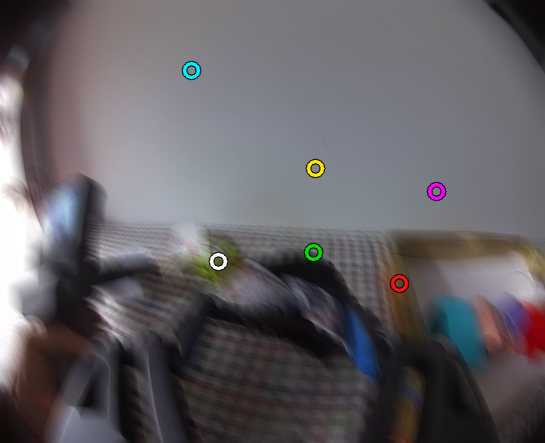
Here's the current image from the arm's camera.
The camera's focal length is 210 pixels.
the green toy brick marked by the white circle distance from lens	21.9 cm.
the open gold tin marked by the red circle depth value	14.6 cm.
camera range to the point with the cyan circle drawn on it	20.6 cm.
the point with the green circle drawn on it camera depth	25.9 cm.
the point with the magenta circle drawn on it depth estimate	22.2 cm.
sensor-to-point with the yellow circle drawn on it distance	25.3 cm.
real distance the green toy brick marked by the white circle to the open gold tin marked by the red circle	17.7 cm.
